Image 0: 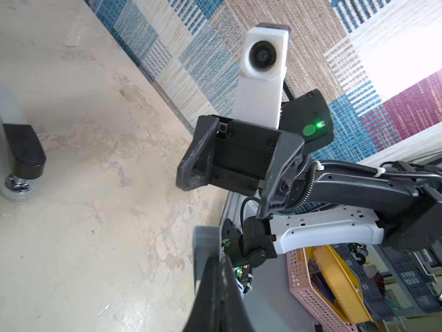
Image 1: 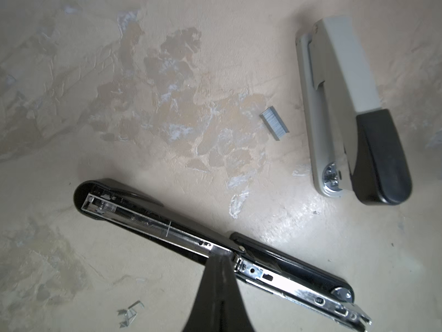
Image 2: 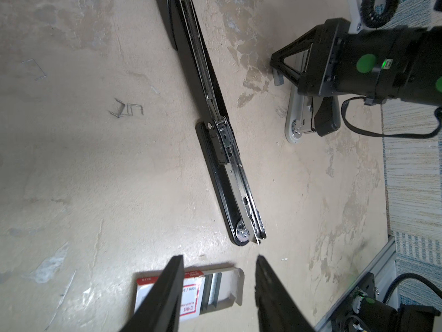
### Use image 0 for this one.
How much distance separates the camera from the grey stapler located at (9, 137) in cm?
21

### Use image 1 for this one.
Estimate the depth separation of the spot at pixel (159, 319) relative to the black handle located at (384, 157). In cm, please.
6

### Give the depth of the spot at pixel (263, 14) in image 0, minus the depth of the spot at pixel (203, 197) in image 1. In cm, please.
31

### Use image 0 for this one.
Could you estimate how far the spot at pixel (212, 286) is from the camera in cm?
7

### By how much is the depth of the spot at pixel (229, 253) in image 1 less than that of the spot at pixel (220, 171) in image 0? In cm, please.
3

